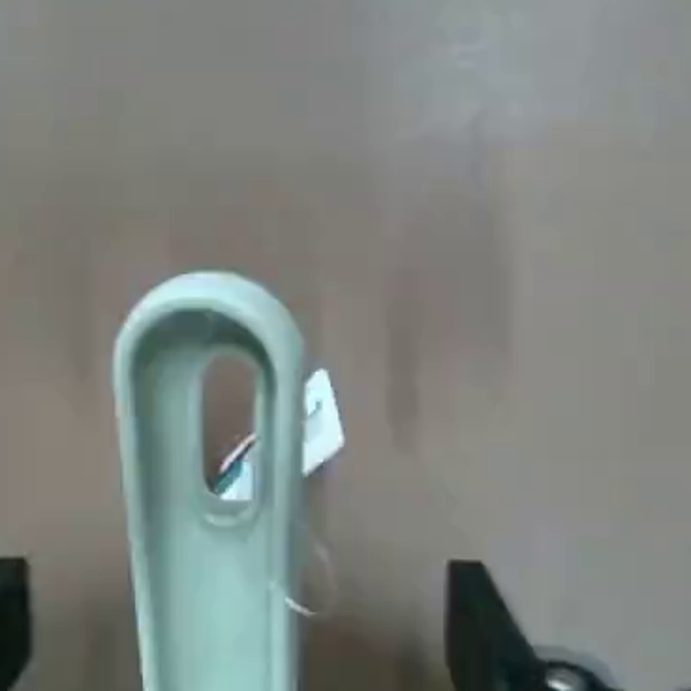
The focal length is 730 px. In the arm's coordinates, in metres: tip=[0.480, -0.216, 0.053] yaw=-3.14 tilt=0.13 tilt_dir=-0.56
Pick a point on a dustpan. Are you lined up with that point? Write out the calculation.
Dustpan: at (213, 560)
Where the gripper would land: (242, 572)
Offset right in the image: about -0.006 m
Offset up in the image: about 0.003 m
Image right, in the arm's axes = (cos(yaw), sin(yaw)) = (cos(-3.14), sin(-3.14)) = (-1.000, -0.002)
Image up, in the arm's axes = (-sin(yaw), cos(yaw)) = (0.002, -1.000)
Move = offset right * image right + offset up * image up = -0.006 * (-1.000, -0.002) + 0.003 * (0.002, -1.000) = (0.006, -0.003) m
New position = tip + move = (0.480, -0.216) + (0.006, -0.003) = (0.486, -0.219) m
Length of the move = sqrt(0.006^2 + (-0.003)^2) = 0.007 m
Lined up (within 0.02 m)? 0.007 < 0.02, so yes
